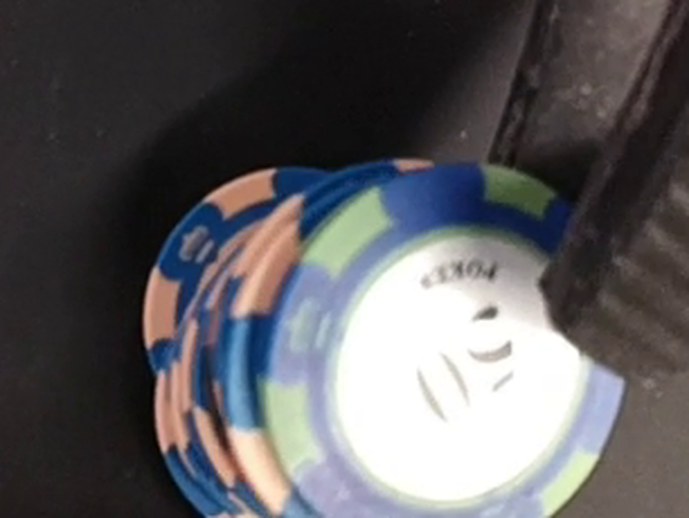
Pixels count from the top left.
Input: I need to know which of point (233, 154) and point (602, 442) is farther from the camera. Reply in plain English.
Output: Point (233, 154), by depth.
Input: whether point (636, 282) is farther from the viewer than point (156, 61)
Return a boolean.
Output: False
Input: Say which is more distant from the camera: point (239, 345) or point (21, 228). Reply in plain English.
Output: Point (21, 228) lies farther out.
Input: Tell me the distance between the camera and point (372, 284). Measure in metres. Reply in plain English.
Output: The camera is 0.068 metres from point (372, 284).
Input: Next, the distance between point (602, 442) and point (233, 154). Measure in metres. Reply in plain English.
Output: It comes to 0.058 metres.
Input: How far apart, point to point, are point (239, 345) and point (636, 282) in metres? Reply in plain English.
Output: It's about 0.034 metres.
